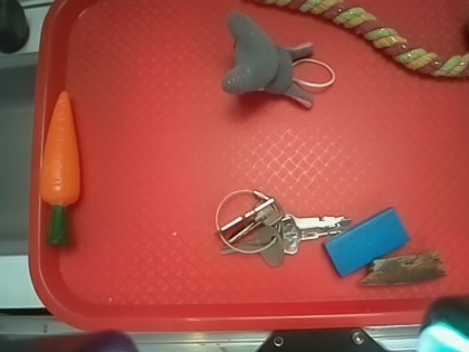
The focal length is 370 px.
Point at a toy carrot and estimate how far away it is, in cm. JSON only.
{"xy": [60, 161], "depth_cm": 28.6}
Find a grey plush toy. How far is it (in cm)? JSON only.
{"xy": [259, 60], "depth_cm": 26.3}
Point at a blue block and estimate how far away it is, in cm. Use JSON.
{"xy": [365, 239], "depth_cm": 28.7}
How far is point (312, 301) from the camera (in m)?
0.295
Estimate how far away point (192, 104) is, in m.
0.307
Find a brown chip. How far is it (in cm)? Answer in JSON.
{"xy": [402, 269], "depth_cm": 28.6}
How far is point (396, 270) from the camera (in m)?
0.286
